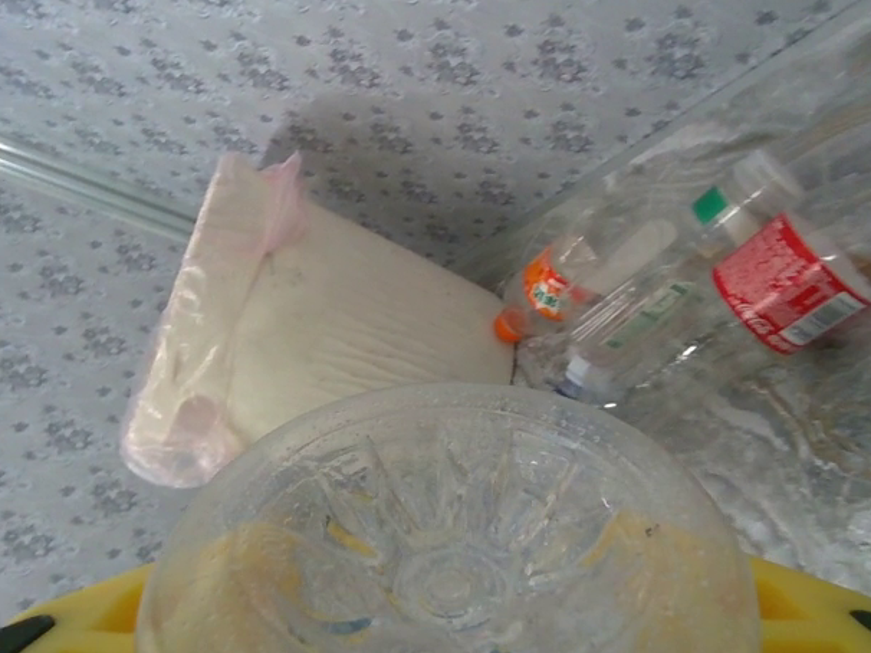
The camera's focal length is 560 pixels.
Q: Picture this frame reflected across its horizontal center line. On which side of the orange-labelled bottle at (549, 286), left or right, does the red-labelled bottle at (785, 286) land?
A: right
Q: When the red-labelled bottle at (785, 286) and the orange-labelled bottle at (549, 286) are slid together sideways, which edge of the orange-labelled bottle at (549, 286) makes contact, right or left?
A: right
Q: If the red-labelled bottle at (785, 286) were put where the orange-labelled bottle at (549, 286) is and the orange-labelled bottle at (549, 286) where the red-labelled bottle at (785, 286) is, would the orange-labelled bottle at (549, 286) be moving toward the camera?
A: yes
